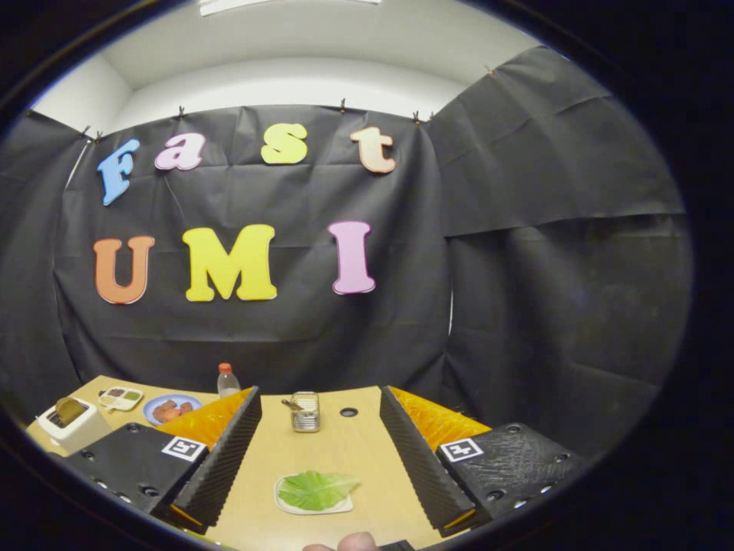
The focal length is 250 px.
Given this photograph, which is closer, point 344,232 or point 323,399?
point 323,399

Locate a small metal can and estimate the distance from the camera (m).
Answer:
[306, 412], 0.555 m

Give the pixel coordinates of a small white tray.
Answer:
[288,508]

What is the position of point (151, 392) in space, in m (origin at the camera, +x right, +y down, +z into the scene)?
(-0.752, 0.494, 0.522)

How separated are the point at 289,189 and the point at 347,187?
0.23 m

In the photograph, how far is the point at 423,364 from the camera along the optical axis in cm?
102.2

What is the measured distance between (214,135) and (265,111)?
268 mm

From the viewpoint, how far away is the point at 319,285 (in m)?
0.93

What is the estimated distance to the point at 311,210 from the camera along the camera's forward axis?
36.14 inches

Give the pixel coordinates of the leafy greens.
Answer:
[317,490]

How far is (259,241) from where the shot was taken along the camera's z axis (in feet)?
2.79

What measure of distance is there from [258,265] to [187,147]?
28.15 inches

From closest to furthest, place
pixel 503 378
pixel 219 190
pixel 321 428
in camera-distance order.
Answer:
1. pixel 321 428
2. pixel 503 378
3. pixel 219 190

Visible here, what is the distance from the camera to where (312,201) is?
918 mm

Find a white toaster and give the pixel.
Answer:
(73, 423)

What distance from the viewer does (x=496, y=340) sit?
75.8 cm

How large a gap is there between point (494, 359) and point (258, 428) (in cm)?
80.7

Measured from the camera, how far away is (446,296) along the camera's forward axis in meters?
1.03

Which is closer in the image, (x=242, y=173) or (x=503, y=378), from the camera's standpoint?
(x=503, y=378)

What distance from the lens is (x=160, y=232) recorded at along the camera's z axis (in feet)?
2.30

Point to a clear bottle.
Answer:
(226, 380)

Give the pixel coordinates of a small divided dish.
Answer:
(121, 398)

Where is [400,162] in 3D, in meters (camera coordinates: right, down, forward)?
(0.169, -0.578, 0.996)
